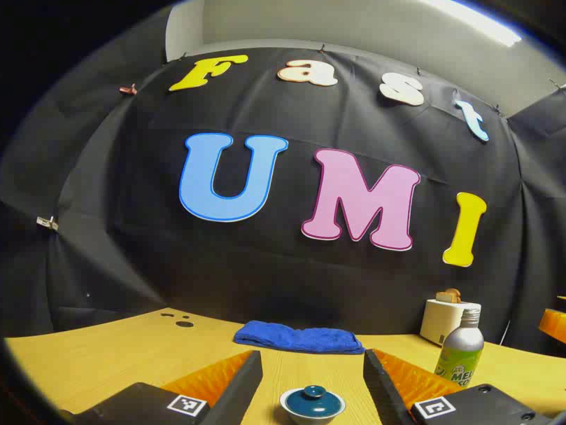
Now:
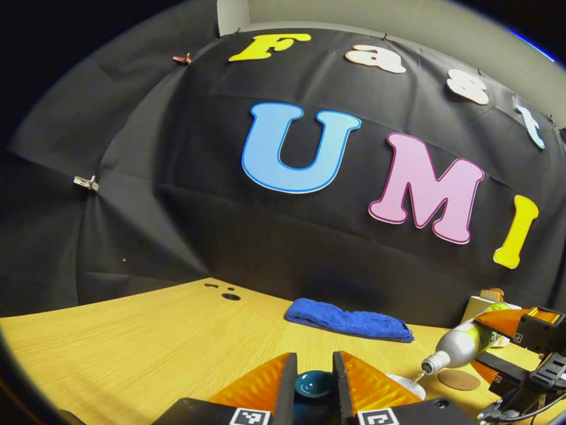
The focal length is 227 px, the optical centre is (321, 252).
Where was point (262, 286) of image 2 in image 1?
[216, 312]
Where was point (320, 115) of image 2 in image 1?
[249, 140]
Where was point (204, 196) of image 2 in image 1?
[150, 230]
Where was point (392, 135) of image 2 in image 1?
[320, 151]
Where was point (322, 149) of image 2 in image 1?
[251, 175]
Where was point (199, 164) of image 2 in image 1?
[143, 199]
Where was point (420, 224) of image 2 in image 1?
[356, 237]
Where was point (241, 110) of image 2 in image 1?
[177, 142]
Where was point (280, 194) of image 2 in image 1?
[216, 223]
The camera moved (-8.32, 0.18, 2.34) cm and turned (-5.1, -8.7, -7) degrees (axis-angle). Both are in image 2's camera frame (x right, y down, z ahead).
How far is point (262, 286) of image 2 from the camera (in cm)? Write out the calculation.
Match in image 1: (216, 312)
Lens distortion: too large to triangulate
Estimated depth ≈ 72.3 cm
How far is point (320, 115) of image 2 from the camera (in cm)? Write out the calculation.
Match in image 1: (249, 140)
Lens distortion: too large to triangulate
Estimated depth ≈ 60.2 cm
